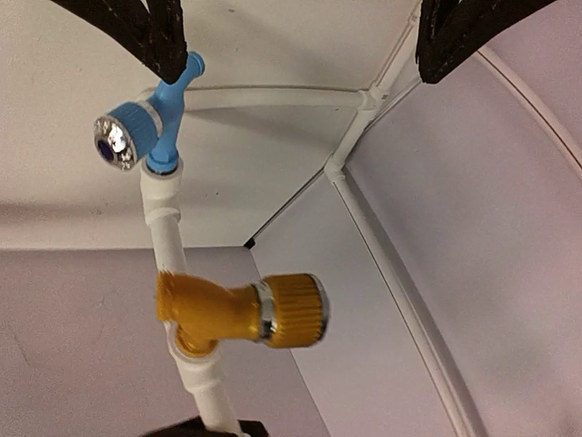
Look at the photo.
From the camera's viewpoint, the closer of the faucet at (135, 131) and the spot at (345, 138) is the faucet at (135, 131).
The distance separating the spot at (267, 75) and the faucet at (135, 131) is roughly 28.0 centimeters.
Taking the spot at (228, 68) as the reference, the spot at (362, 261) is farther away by 28.0 centimeters.
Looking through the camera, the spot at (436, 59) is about 7.7 centimeters away.
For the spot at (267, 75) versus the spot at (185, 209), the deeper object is the spot at (185, 209).
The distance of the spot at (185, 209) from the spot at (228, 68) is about 31.4 centimeters.
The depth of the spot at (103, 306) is 52.6 centimeters.
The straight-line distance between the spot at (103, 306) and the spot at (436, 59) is 66.2 centimeters.
